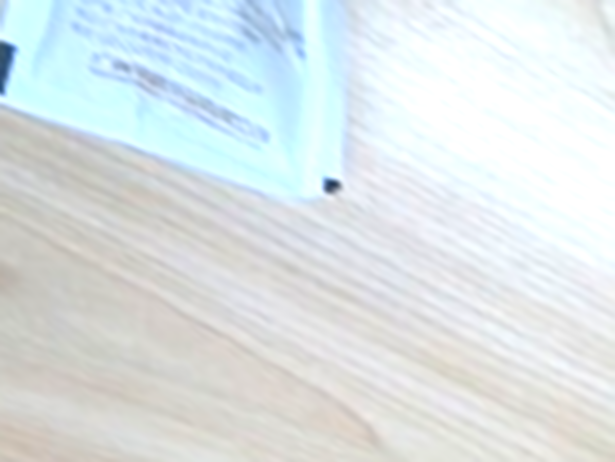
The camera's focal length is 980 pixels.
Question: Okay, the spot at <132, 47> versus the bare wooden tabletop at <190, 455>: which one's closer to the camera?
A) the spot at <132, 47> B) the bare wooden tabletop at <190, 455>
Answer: A

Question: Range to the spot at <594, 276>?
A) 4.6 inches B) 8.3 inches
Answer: B

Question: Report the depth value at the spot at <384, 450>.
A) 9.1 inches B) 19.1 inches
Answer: A

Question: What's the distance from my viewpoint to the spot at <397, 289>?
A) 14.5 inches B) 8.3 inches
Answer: B

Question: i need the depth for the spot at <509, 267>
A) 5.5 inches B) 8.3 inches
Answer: B

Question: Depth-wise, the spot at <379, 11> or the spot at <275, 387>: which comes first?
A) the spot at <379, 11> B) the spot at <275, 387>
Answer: A

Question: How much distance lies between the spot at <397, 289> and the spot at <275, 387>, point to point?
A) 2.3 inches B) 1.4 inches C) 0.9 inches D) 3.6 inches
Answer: B

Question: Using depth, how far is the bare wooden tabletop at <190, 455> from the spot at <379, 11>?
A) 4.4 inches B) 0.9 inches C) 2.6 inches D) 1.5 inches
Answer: A

